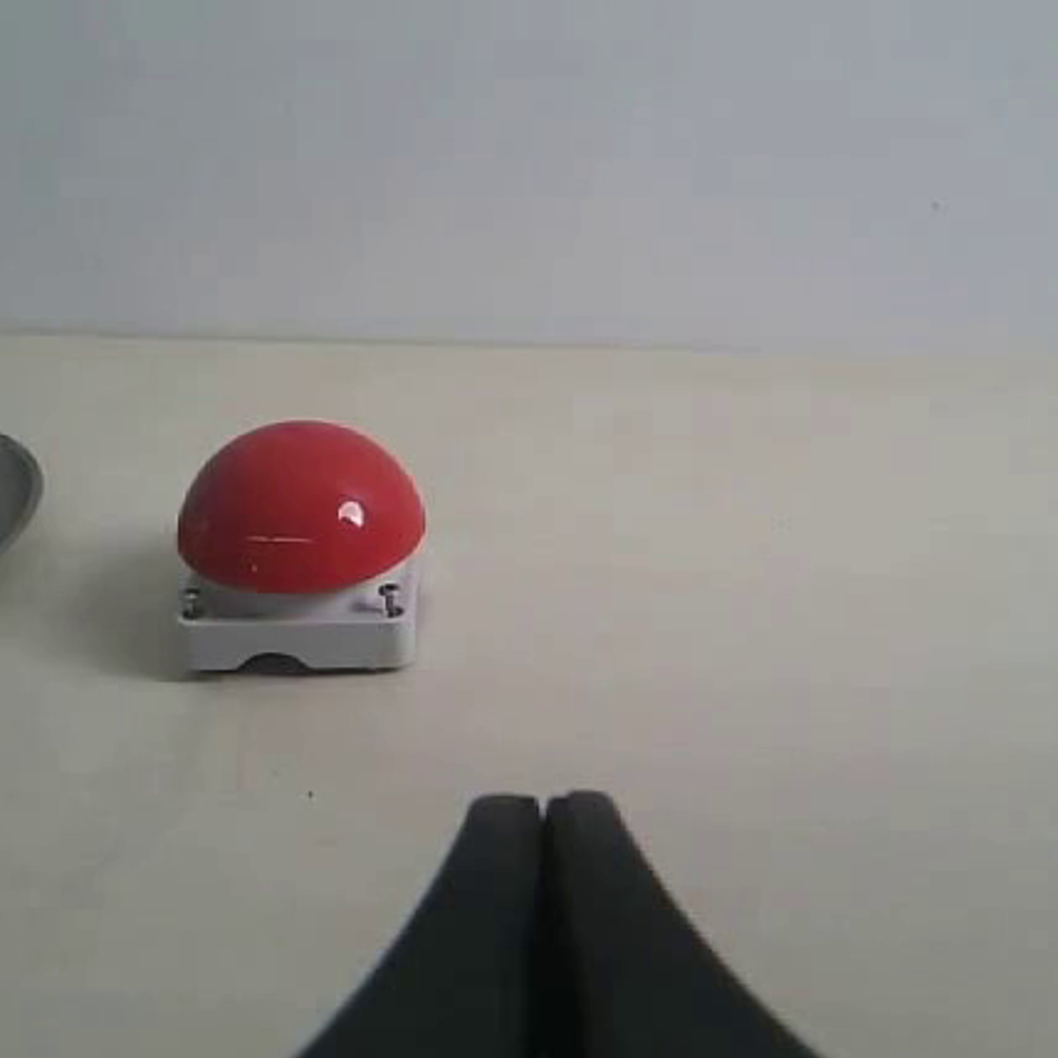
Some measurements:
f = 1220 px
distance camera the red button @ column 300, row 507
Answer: About 40.6 centimeters from the camera.
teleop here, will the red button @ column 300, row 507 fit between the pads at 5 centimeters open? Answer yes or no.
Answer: No.
